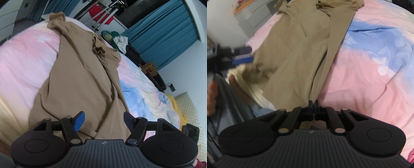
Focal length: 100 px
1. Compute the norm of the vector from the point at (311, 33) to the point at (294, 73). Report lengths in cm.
About 14.6 cm, straight-line.
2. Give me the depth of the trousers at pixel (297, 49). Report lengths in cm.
Looks like 25.3 cm.
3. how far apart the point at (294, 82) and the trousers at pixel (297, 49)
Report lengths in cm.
Roughly 9.7 cm in a straight line.
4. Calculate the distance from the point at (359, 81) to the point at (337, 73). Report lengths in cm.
Just about 5.5 cm.
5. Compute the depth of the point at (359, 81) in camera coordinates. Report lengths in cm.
The camera is 19.3 cm from the point at (359, 81).
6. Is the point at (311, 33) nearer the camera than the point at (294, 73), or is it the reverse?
The point at (294, 73) is closest.
